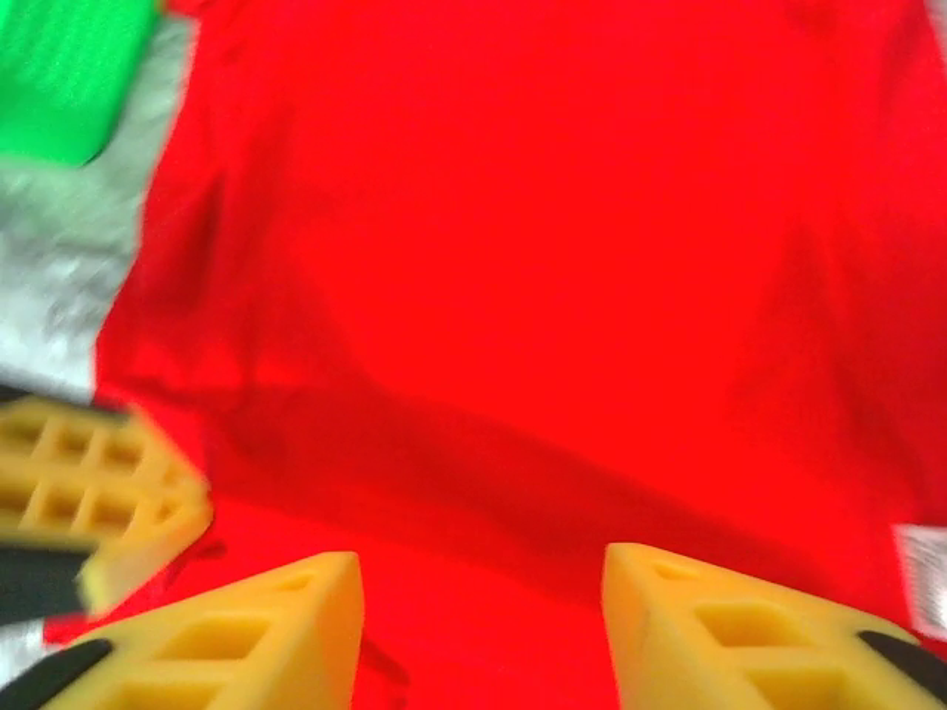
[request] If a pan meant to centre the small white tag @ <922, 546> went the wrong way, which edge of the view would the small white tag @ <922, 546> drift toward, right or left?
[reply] right
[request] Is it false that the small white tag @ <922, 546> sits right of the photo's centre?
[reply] no
